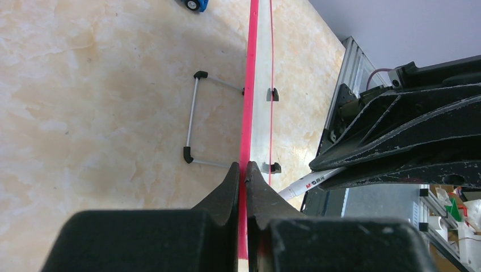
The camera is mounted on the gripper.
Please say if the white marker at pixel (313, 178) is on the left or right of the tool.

Hmm, right.

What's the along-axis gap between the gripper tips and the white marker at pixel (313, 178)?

Approximately 0.3 inches.

